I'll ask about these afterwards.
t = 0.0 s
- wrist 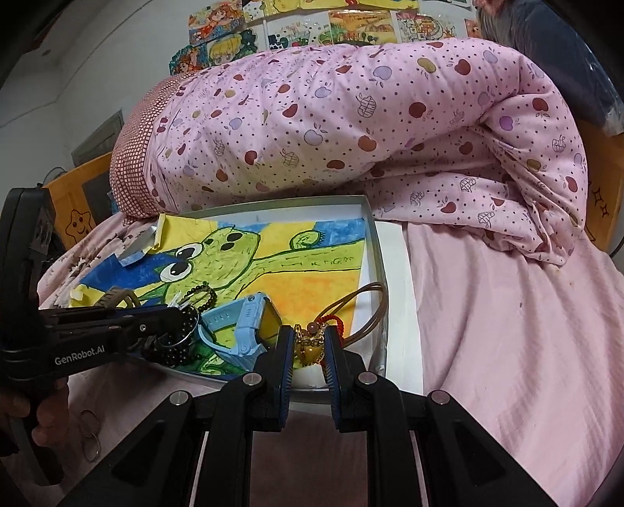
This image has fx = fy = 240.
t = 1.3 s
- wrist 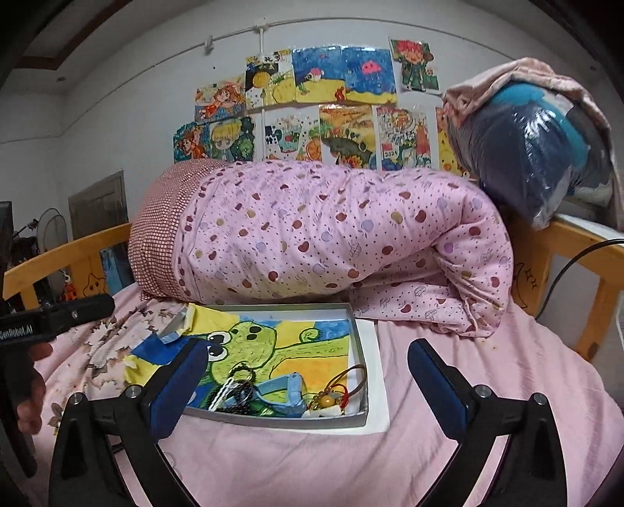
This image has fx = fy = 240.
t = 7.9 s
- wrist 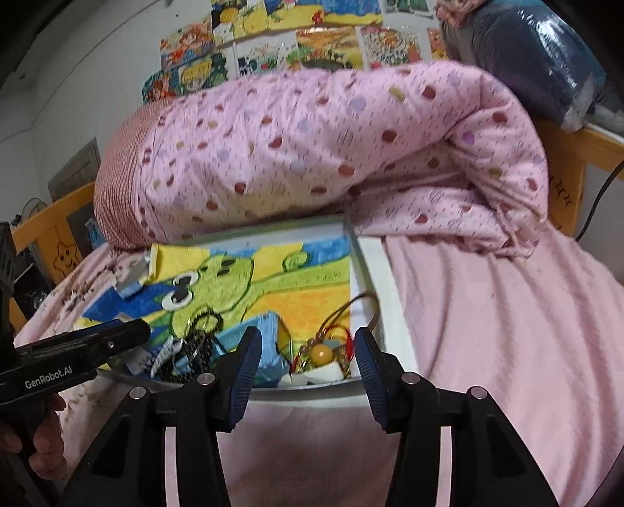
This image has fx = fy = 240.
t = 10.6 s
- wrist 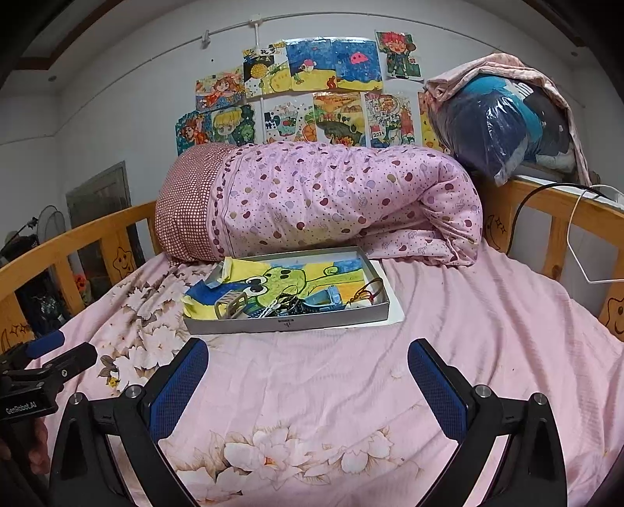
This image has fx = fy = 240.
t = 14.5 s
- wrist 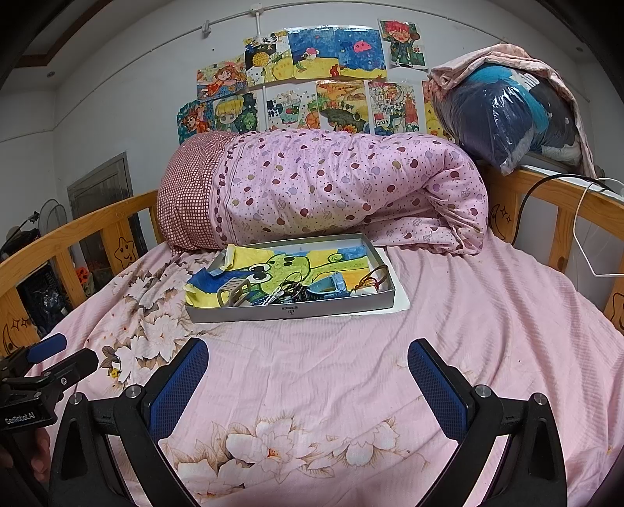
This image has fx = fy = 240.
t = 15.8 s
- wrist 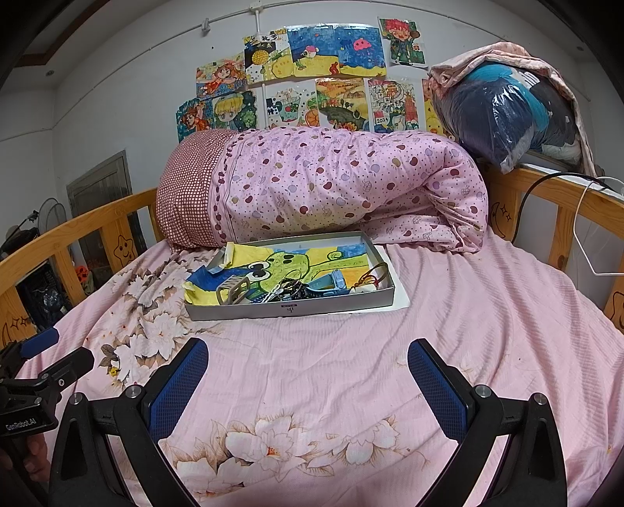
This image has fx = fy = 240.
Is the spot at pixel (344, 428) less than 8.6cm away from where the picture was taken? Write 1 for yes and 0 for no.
0
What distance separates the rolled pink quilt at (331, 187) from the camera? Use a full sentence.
The scene depth at the rolled pink quilt at (331, 187) is 49.1cm.
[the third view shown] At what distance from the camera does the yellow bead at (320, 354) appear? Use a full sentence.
By my estimate, the yellow bead at (320, 354) is 17.5cm from the camera.
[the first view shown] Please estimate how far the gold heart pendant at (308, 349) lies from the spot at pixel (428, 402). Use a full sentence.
Measured in 3D, the distance from the gold heart pendant at (308, 349) to the spot at pixel (428, 402) is 8.7cm.
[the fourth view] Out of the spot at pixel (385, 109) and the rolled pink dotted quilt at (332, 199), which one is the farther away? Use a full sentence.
Of the spot at pixel (385, 109) and the rolled pink dotted quilt at (332, 199), the more remote from the camera is the spot at pixel (385, 109).
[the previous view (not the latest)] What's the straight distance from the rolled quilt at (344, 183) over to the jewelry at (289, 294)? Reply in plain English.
Straight-line distance, the rolled quilt at (344, 183) to the jewelry at (289, 294): 26.4cm.
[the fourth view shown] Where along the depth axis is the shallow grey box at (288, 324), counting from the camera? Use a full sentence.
By my estimate, the shallow grey box at (288, 324) is 36.5cm from the camera.
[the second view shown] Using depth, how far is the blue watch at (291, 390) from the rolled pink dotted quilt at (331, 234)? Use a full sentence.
The actual distance between the blue watch at (291, 390) and the rolled pink dotted quilt at (331, 234) is close to 24.1cm.
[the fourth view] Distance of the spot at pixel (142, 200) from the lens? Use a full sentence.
The spot at pixel (142, 200) lies at roughly 126.5cm from the camera.
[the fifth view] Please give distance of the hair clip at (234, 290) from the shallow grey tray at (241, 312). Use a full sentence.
The segment joining the hair clip at (234, 290) and the shallow grey tray at (241, 312) has a length of 3.7cm.
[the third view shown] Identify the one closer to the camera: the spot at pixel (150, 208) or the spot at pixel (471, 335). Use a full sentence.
Between the spot at pixel (150, 208) and the spot at pixel (471, 335), the lens is nearest to the spot at pixel (471, 335).
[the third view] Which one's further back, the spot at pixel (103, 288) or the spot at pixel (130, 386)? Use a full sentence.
Of the spot at pixel (103, 288) and the spot at pixel (130, 386), the more remote from the camera is the spot at pixel (103, 288).
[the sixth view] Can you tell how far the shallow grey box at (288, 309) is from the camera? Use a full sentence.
The shallow grey box at (288, 309) appears at a camera distance of 36.0cm.
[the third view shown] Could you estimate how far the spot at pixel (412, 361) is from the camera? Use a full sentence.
The spot at pixel (412, 361) is at a depth of 17.2cm.
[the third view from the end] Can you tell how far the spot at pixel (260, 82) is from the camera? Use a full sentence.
The spot at pixel (260, 82) appears at a camera distance of 97.8cm.
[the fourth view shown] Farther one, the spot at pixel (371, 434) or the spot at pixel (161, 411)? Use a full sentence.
Of the spot at pixel (371, 434) and the spot at pixel (161, 411), the one with the larger depth is the spot at pixel (371, 434).
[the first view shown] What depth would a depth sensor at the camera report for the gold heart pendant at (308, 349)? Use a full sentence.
The range from the camera to the gold heart pendant at (308, 349) is 14.2cm.
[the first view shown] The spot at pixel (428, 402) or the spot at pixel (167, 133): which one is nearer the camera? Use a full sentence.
The nearer to the camera, of the spot at pixel (428, 402) and the spot at pixel (167, 133), is the spot at pixel (428, 402).
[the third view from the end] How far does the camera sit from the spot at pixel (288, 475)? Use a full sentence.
The photo places the spot at pixel (288, 475) at a depth of 15.9cm.
